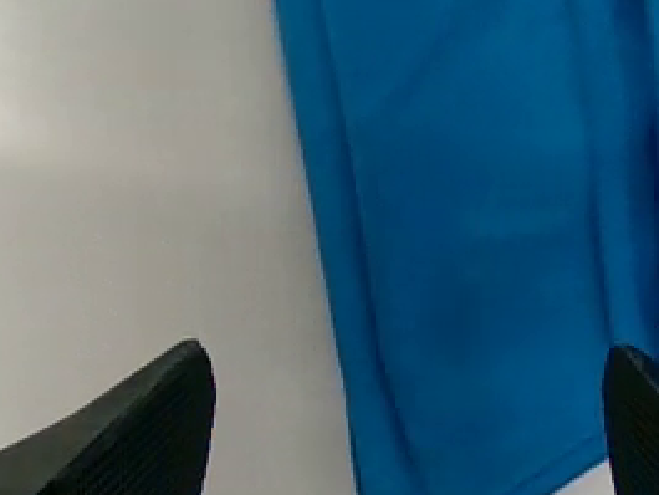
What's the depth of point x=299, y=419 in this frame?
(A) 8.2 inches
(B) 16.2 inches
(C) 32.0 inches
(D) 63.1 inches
(A) 8.2 inches
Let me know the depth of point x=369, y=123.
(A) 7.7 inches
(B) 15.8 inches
(A) 7.7 inches
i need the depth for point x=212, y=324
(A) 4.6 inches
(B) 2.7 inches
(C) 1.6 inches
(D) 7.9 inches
(D) 7.9 inches
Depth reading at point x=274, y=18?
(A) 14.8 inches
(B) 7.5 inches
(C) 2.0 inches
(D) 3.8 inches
(B) 7.5 inches
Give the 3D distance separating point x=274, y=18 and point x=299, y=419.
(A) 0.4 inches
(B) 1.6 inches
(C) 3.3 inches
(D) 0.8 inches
(C) 3.3 inches
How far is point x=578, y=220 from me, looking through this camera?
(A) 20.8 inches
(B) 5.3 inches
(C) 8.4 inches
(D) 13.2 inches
(C) 8.4 inches
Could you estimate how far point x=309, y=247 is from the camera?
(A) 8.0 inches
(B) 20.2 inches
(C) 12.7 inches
(A) 8.0 inches
